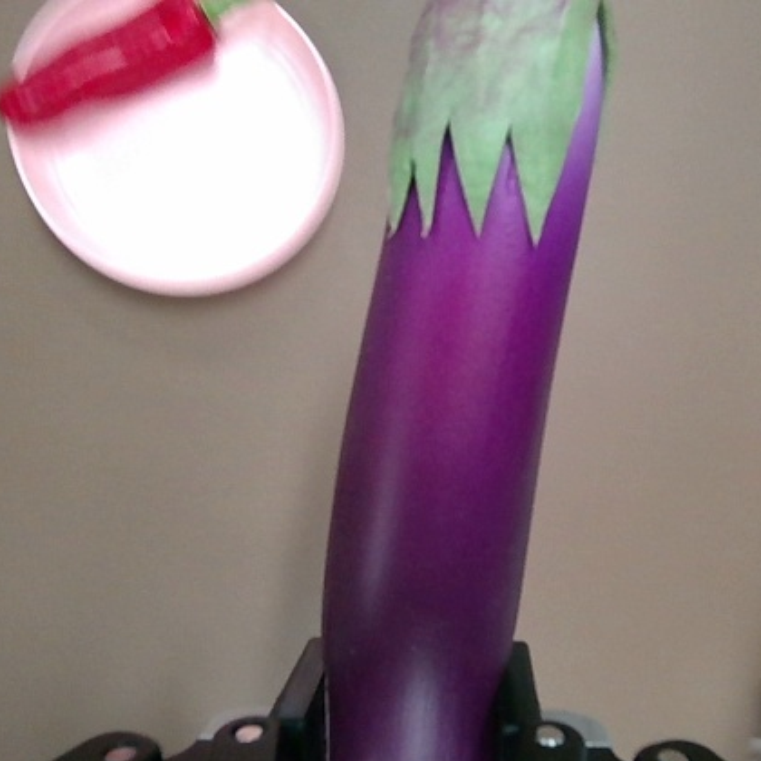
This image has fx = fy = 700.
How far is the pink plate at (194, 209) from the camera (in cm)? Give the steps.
True size ≈ 19.3 cm
Opposite edges: (62, 240), (337, 97)
Size in pixels = √((337 − 62)² + (240 − 97)²) = 310 px
Depth = focal length × true size ÷ size in pixels = 700 × 19.3 ÷ 310 = 43.6 cm
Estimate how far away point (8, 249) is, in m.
0.447
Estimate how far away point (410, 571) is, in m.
0.121
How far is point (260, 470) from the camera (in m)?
0.475
